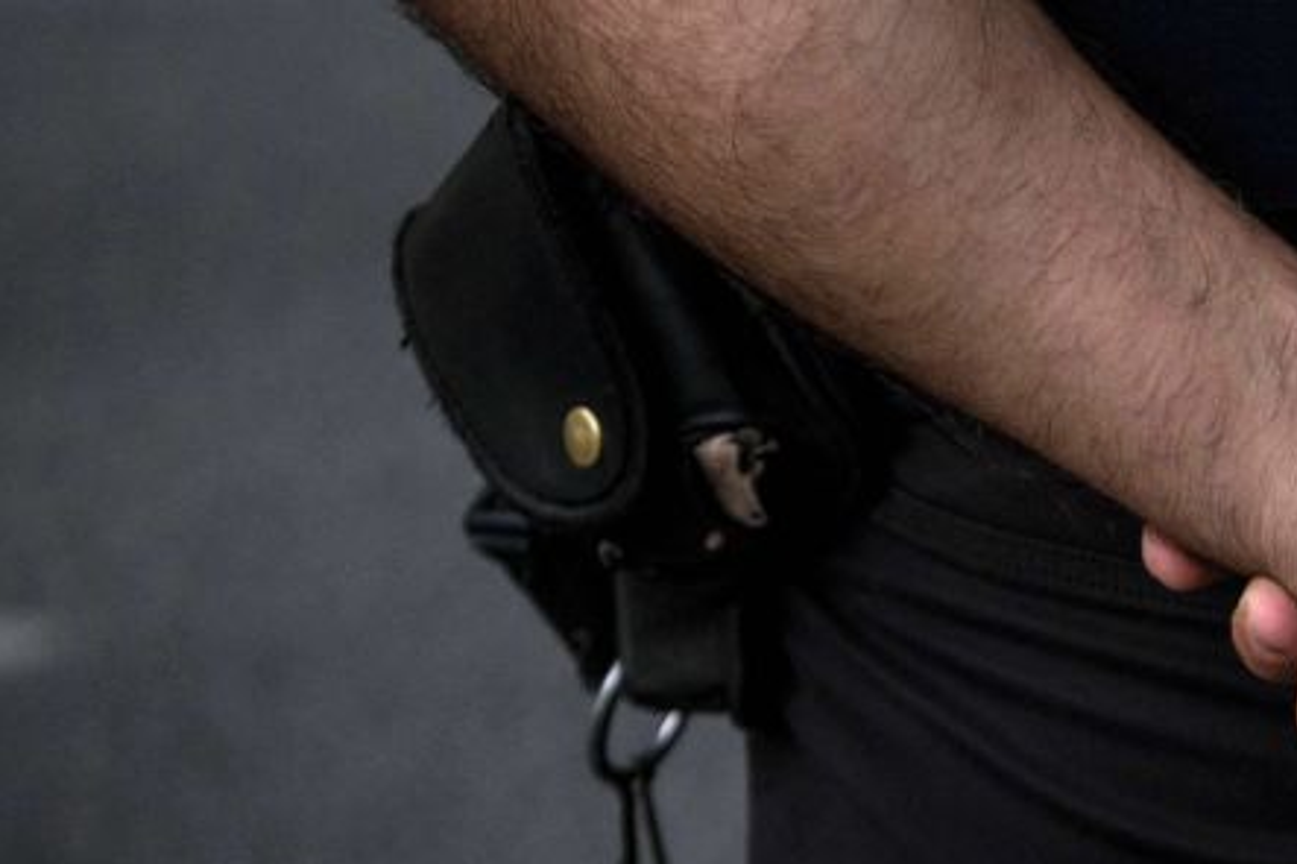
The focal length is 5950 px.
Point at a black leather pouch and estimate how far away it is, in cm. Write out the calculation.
Position in the image: (628, 417)
Endpoints: (469, 144), (762, 716)
Apparent size = sqrt((762 - 469)**2 + (716 - 144)**2) = 643 px
Physical size ~ 15.4 cm
Depth = focal length * physical size / apparent size = 5950 * 15.4 / 643 = 142.5 cm
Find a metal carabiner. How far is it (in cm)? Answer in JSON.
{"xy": [636, 783], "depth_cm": 154.5}
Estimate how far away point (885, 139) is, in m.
1.294
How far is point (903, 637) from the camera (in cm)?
143.2
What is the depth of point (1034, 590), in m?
1.403
